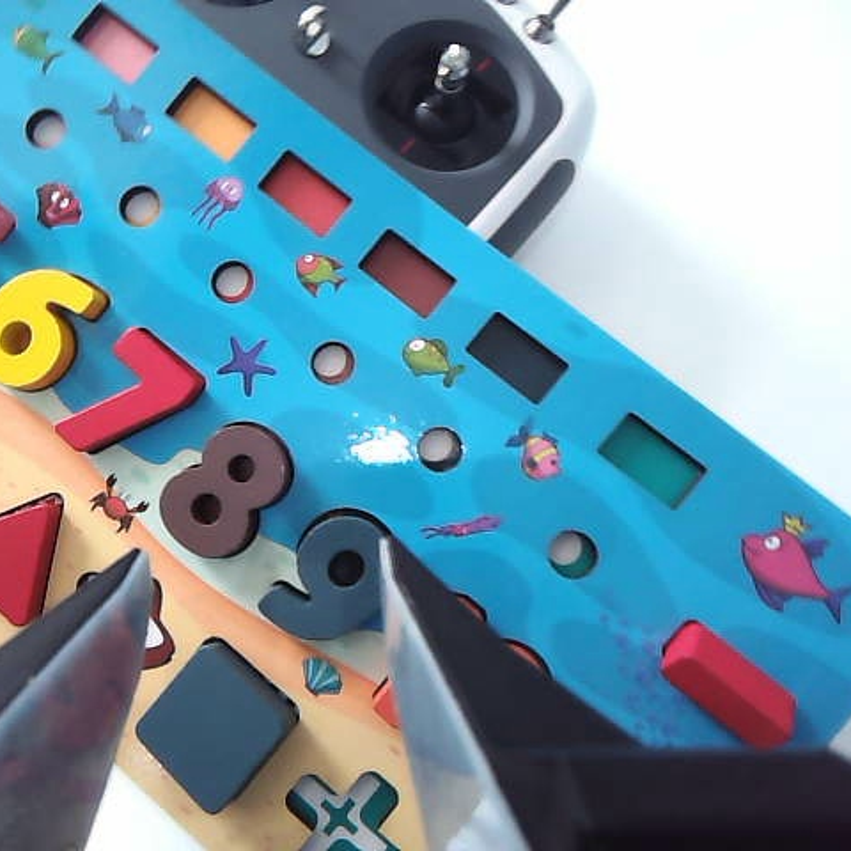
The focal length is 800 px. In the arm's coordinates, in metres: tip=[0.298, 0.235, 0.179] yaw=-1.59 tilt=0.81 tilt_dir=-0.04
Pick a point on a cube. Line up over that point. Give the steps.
Cube: at (217, 724)
Going straight down, the gripper lands at: (252, 635)
Gap right in the image ≈ -0.008 m
Gap up in the image ≈ -0.023 m
Image right, in the arm's axes = (cos(yaw), sin(yaw)) = (cos(-1.59), sin(-1.59)) = (-0.019, -1.000)
Image up, in the arm's axes = (-sin(yaw), cos(yaw)) = (1.000, -0.019)
Move = gap right · image right + gap up · image up = -0.008 · (-0.019, -1.000) + (-0.023) · (1.000, -0.019) = (-0.023, 0.008) m
Goal = tip + move = (0.298, 0.235) + (-0.023, 0.008) = (0.275, 0.243) m
Distance to move = √((-0.023)² + 0.008²) = 0.024 m
Lined up before moving (within 0.02 m)? 0.024 ≥ 0.02, so no
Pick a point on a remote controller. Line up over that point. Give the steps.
Remote controller: at (444, 98)
Going straight down, the gripper lands at: (252, 635)
Gap right in the image ≈ 0.046 m
Gap up in the image ≈ 0.166 m
Image right, in the arm's axes = (cos(yaw), sin(yaw)) = (cos(-1.59), sin(-1.59)) = (-0.019, -1.000)
Image up, in the arm's axes = (-sin(yaw), cos(yaw)) = (1.000, -0.019)
Move = gap right · image right + gap up · image up = 0.046 · (-0.019, -1.000) + 0.166 · (1.000, -0.019) = (0.165, -0.049) m
Goal = tip + move = (0.298, 0.235) + (0.165, -0.049) = (0.463, 0.186) m
Distance to move = √(0.165² + (-0.049)²) = 0.172 m
Lined up before moving (within 0.02 m)? 0.172 ≥ 0.02, so no
